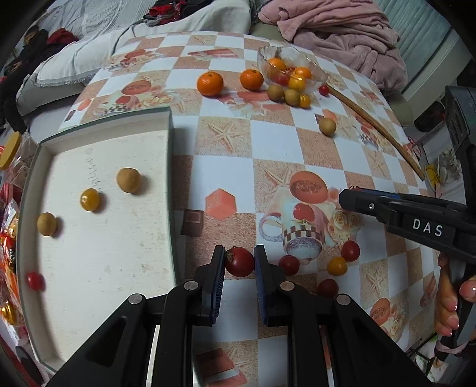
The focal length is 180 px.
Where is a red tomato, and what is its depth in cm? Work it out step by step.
Pixel: (239, 262)
Endpoints: (239, 277), (240, 246)
Apparent size = √((240 − 239)² + (277 − 246)²) = 31 px
Real size ≈ 2.0 cm
Distance from the camera = focal length × real size / apparent size = 180 × 2.0 / 31 = 11.6 cm
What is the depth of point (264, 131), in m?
0.221
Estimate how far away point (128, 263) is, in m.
0.138
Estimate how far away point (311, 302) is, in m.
0.063
